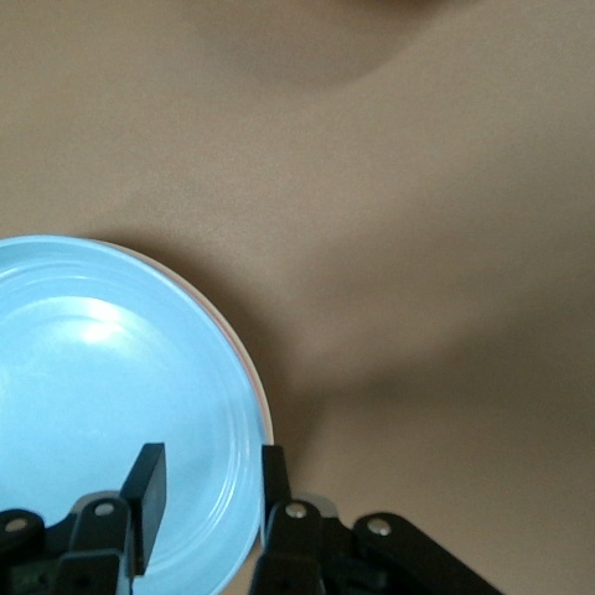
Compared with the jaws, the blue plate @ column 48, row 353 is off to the left.
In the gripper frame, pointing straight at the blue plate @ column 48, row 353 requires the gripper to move up.
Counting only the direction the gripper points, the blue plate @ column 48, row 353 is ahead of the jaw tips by 8.6 centimetres.
